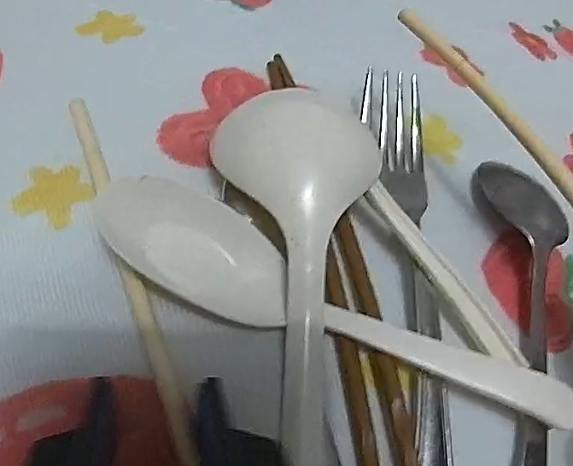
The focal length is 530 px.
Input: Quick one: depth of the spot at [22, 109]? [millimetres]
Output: approximately 167 millimetres
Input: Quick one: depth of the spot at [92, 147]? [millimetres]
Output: approximately 165 millimetres
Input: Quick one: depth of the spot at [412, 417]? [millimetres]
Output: approximately 139 millimetres
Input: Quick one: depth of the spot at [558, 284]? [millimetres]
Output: approximately 186 millimetres
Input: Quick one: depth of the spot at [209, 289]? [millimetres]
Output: approximately 142 millimetres
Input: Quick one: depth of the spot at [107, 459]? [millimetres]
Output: approximately 88 millimetres
